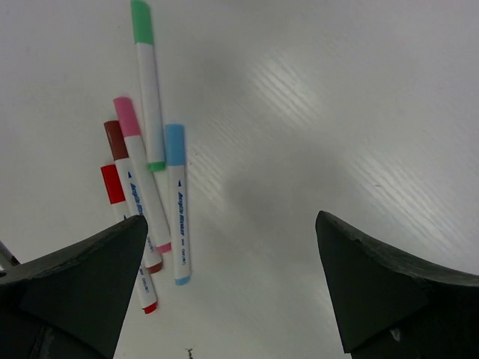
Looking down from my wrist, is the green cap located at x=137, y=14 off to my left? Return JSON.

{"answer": true}

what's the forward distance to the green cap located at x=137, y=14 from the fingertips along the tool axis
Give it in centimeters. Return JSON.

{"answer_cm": 14.6}

